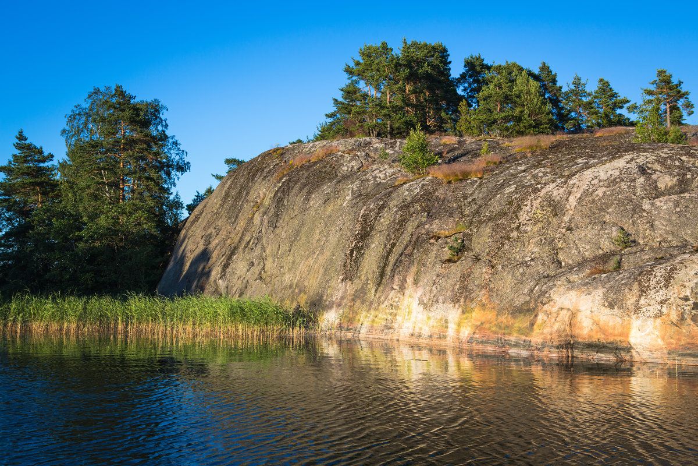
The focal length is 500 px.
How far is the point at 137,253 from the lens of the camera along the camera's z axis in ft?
145

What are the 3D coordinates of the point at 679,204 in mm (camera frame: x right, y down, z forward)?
(13489, -1151, 20234)

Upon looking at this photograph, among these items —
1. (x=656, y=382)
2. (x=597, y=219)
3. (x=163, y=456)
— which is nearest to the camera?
(x=163, y=456)

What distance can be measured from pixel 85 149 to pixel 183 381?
4389 cm

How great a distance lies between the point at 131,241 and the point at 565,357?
3925 cm

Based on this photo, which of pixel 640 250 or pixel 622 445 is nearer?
pixel 622 445

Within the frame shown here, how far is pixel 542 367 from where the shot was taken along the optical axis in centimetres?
1596

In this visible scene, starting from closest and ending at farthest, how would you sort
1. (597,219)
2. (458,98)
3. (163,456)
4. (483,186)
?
1. (163,456)
2. (597,219)
3. (483,186)
4. (458,98)

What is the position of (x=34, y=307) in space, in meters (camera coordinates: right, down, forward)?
(-18.25, 4.31, 28.80)

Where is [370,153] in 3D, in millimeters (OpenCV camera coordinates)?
(1657, -6198, 38719)

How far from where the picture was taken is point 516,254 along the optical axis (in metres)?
22.4

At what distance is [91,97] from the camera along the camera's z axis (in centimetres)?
6181

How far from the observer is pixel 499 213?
81.1 ft

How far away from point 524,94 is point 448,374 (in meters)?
36.1

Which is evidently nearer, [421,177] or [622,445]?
[622,445]

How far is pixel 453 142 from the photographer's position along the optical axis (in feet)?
126

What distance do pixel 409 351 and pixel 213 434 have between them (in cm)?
1205

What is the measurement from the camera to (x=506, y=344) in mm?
19828

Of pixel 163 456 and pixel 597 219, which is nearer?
pixel 163 456

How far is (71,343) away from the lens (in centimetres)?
2348

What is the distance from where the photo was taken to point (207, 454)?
8.17 meters

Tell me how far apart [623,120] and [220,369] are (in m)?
58.4

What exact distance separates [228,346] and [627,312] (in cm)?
1625
